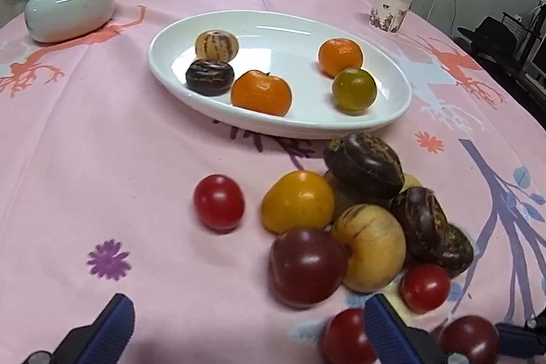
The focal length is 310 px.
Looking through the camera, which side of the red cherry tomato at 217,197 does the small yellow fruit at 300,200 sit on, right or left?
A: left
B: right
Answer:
B
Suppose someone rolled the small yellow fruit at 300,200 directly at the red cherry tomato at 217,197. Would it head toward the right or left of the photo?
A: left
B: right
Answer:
A
